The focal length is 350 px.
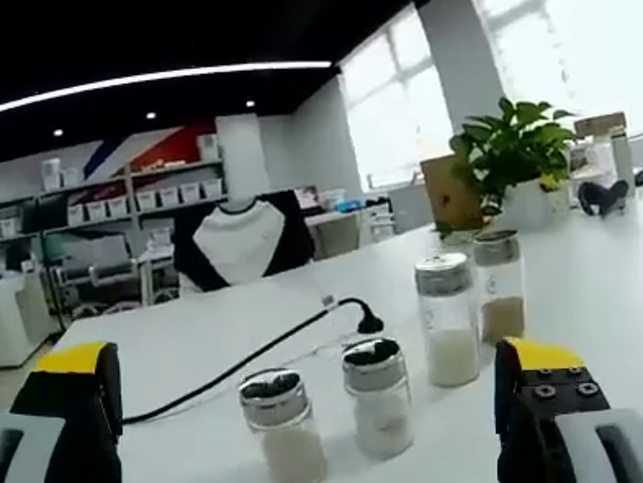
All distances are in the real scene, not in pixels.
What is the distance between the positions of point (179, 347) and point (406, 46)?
3467mm

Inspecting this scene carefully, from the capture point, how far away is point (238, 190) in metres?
4.949

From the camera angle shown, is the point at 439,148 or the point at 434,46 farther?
the point at 439,148

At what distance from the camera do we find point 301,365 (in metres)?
0.418

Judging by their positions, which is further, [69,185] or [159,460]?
[69,185]

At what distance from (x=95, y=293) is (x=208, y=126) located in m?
3.016

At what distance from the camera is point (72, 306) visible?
3.598 m

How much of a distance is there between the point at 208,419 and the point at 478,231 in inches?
36.52

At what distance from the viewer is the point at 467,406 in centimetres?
26.0

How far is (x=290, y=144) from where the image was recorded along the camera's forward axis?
546.5 cm

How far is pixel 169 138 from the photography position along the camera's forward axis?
183.72 inches

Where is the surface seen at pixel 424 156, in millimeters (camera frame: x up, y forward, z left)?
(839, 3298, -1050)

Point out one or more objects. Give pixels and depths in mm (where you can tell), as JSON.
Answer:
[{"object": "black cable", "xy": [262, 351]}, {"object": "potted plant", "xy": [512, 149], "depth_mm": 801}]

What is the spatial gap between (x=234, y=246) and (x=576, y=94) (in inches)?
93.16

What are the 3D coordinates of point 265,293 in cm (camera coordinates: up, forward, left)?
(-12.9, 82.7, 13.4)

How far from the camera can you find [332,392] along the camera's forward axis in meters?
0.345

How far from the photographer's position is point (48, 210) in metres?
2.717

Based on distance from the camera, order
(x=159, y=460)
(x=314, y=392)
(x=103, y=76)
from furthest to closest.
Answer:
1. (x=103, y=76)
2. (x=314, y=392)
3. (x=159, y=460)
